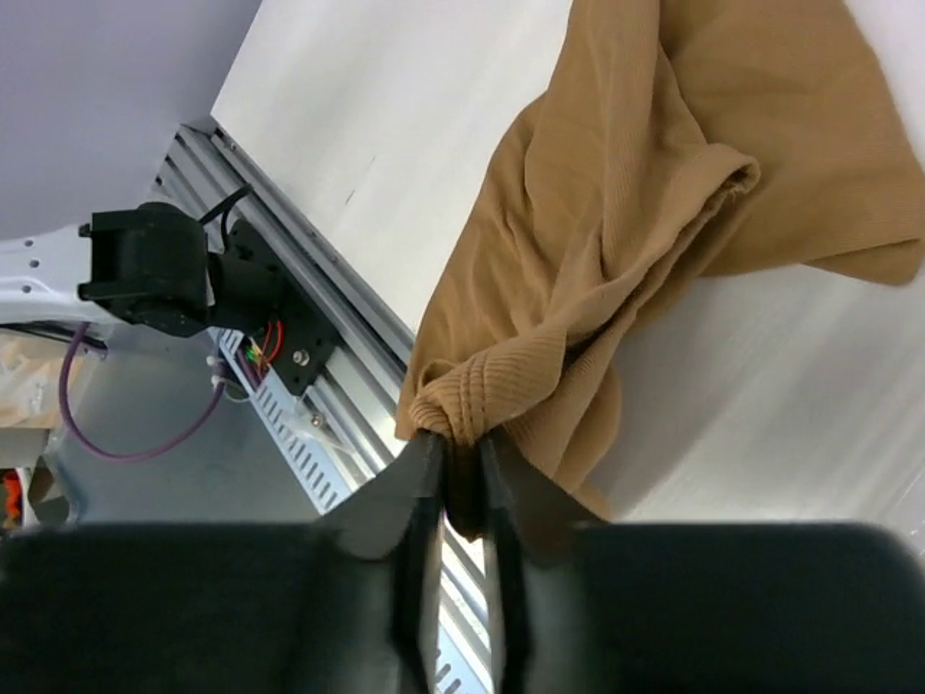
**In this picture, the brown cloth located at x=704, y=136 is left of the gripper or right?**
right

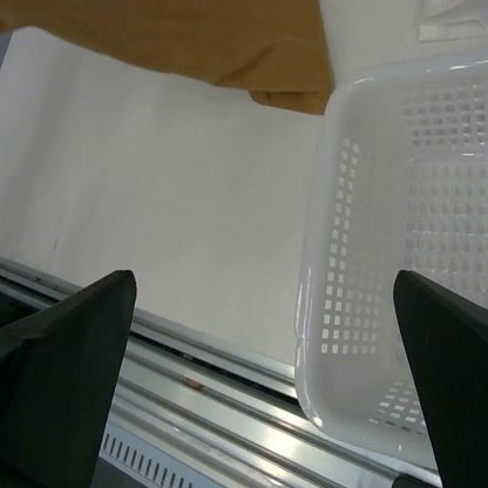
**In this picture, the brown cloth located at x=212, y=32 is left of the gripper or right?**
left

